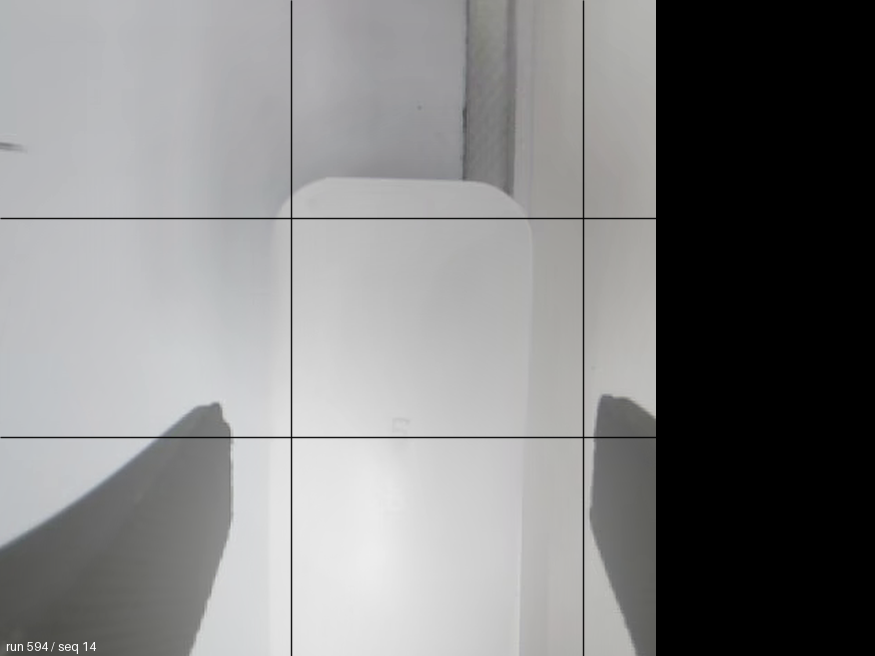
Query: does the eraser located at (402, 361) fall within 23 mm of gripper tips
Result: No.
